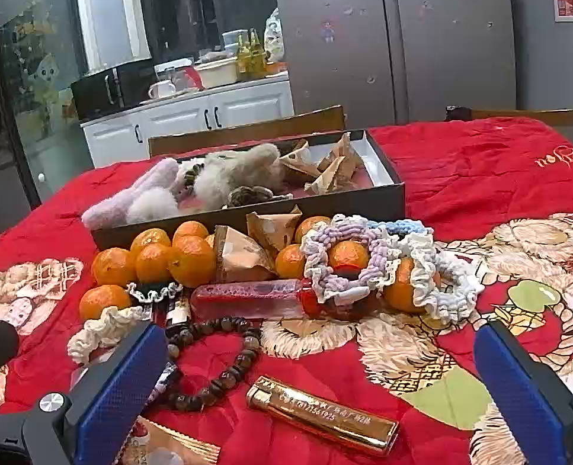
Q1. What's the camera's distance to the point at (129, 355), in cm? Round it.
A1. Approximately 9 centimetres

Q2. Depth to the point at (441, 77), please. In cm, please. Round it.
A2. Approximately 118 centimetres

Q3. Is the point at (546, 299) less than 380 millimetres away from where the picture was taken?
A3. Yep

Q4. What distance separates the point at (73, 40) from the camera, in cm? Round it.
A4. Approximately 188 centimetres

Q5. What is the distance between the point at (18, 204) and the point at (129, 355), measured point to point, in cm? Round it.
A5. Approximately 263 centimetres

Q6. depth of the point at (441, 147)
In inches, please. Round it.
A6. Approximately 19 inches

